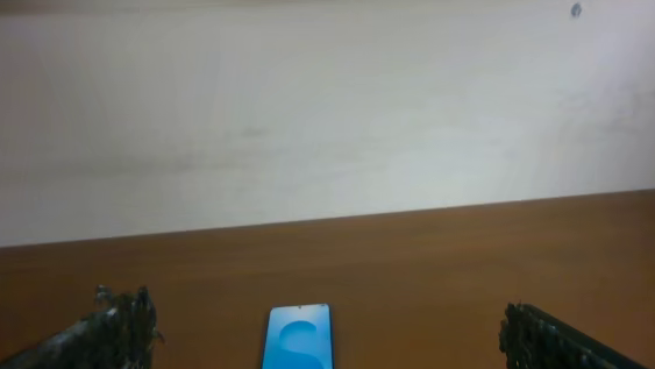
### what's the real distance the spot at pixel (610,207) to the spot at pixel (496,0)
Estimated: 43 cm.

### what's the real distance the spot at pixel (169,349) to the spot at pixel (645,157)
Estimated: 87 cm.

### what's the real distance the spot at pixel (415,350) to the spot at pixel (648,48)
Estimated: 65 cm.

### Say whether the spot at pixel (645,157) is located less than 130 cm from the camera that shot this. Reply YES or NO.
YES

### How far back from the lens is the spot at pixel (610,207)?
Estimated at 68 cm.

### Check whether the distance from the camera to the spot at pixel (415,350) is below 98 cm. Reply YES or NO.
YES

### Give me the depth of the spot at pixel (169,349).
Approximately 43 cm.

